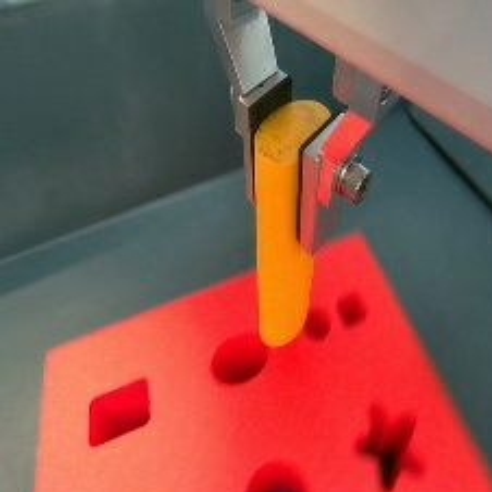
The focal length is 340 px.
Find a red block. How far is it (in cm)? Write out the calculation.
Position in the image: (166, 427)
Edge pixels: (44, 396), (447, 396)
Span in pixels = 447 - 44 = 403 px
True span ≈ 24.2 cm
Distance = focal length · true span / span in pixels = 340 · 24.2 / 403 = 20.4 cm
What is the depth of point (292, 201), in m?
0.13
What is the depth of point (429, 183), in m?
0.36
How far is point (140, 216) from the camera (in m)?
0.35
